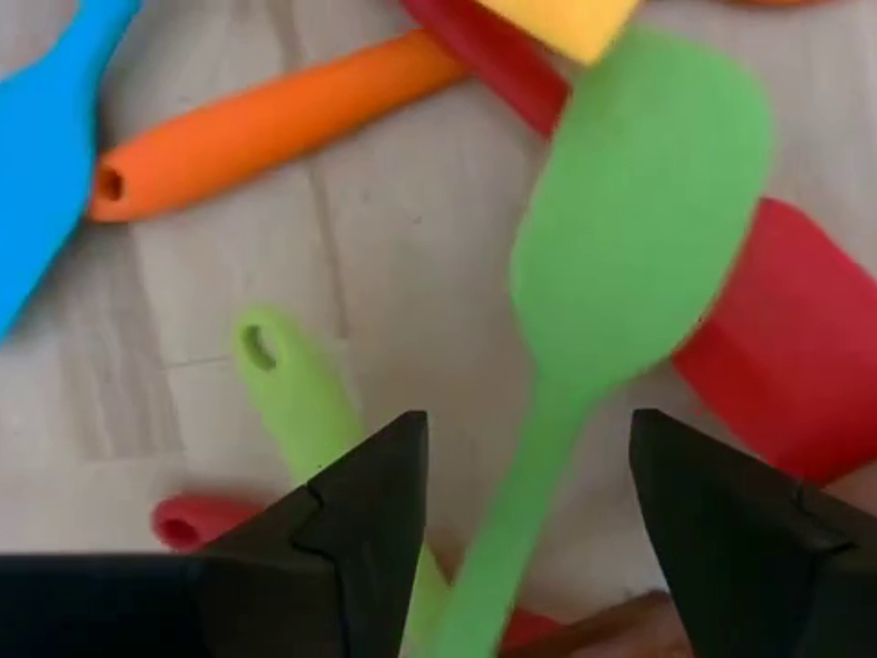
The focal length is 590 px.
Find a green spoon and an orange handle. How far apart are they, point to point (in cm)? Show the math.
Green spoon: pixel (656, 170), depth: about 11.3 cm
Orange handle: pixel (245, 134), depth: about 13.3 cm
Offset across the image: about 8.8 cm
Depth offset = 13.3 - 11.3 = 2.0 cm
Straight-line distance = sqrt(offset across the image^2 + depth offset^2) = sqrt(8.8^2 + 2.0^2) = 9.0 cm
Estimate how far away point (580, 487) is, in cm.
15.3
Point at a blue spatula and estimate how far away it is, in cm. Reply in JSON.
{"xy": [6, 192], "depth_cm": 13.9}
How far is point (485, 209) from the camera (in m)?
0.142
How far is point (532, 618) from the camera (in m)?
0.152
